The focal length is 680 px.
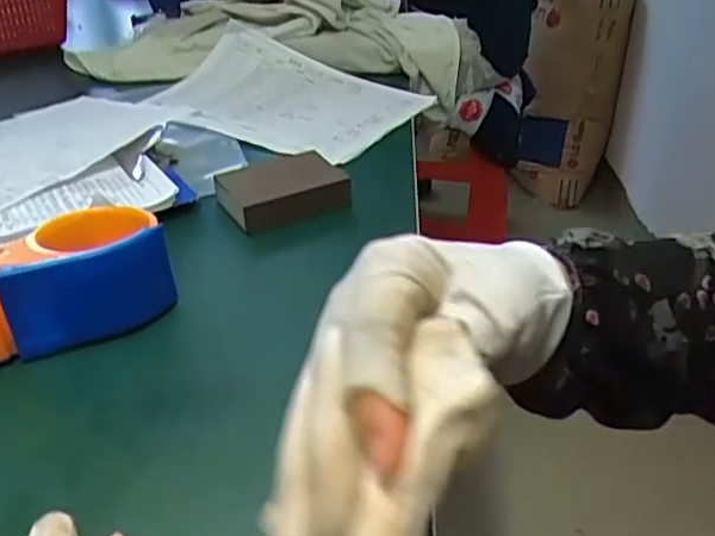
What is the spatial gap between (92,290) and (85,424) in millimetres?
87

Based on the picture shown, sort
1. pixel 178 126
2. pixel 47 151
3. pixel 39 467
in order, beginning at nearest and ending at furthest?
pixel 39 467, pixel 47 151, pixel 178 126

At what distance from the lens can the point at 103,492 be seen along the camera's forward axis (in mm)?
337

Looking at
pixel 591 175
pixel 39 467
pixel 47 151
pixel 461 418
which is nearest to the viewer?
pixel 461 418

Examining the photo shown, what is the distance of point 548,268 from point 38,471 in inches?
10.58

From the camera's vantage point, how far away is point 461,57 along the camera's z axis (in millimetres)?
882

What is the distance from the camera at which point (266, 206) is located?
20.93 inches

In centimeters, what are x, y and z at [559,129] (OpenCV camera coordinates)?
(69.9, -48.0, 233.7)

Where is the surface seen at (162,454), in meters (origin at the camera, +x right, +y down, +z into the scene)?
(-0.103, 0.098, 0.358)

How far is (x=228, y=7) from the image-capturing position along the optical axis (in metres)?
0.94

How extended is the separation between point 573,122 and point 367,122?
6.382 ft

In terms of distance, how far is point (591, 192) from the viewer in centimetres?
256.2

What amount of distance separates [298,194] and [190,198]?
104 mm

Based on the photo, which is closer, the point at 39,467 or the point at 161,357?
the point at 39,467

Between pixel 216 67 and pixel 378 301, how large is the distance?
2.432 ft

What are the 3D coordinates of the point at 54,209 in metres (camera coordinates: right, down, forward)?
(-0.241, -0.047, 0.542)

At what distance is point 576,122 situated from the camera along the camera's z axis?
2.51 meters

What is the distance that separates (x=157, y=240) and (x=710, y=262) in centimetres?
32.0

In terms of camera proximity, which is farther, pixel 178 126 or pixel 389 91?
pixel 389 91

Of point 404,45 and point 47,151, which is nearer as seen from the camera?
point 47,151

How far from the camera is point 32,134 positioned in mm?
691

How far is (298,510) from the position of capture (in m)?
0.18

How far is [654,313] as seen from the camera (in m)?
0.28
